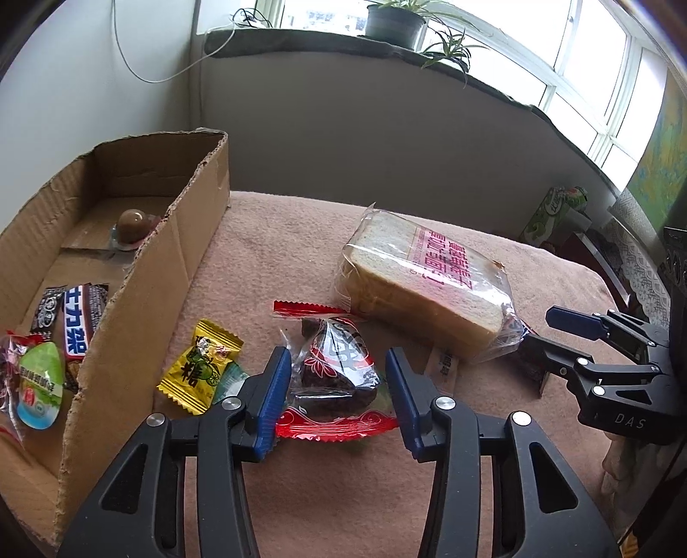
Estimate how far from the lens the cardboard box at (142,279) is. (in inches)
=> 3
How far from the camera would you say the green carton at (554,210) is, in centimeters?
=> 64
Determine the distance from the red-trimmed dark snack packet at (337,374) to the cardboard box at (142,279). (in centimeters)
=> 9
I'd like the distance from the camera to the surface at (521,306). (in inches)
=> 8
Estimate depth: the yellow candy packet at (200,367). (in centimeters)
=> 11
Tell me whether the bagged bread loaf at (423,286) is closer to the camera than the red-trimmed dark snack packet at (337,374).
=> no
